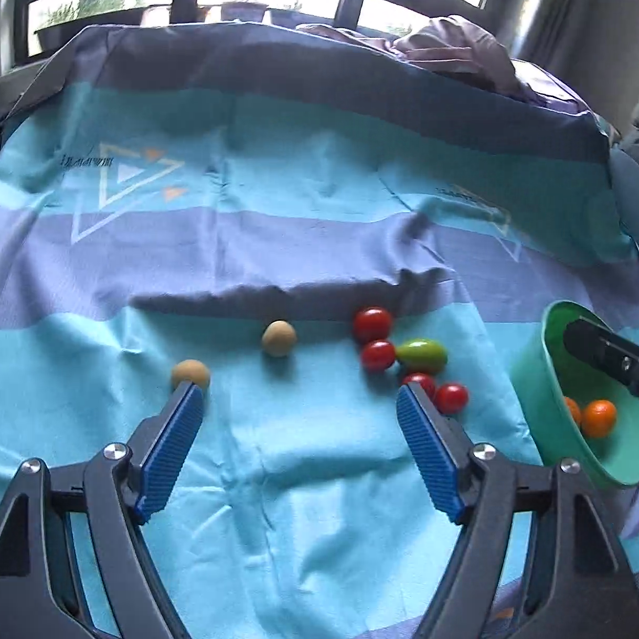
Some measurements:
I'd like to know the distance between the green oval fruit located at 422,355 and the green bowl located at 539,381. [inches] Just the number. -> 4.0
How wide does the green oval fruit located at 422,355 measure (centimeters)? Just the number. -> 2.7
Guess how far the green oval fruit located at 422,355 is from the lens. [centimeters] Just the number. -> 23.9
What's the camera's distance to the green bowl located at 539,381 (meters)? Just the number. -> 0.194
